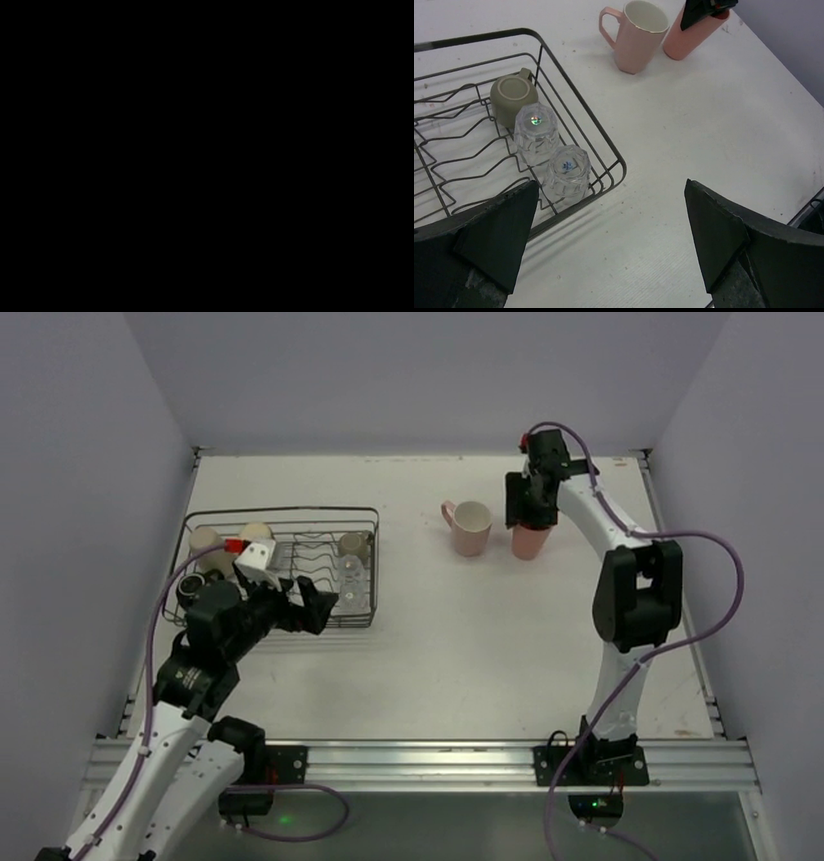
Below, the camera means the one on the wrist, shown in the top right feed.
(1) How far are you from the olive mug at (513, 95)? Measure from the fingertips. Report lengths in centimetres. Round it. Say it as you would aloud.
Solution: twenty-four centimetres
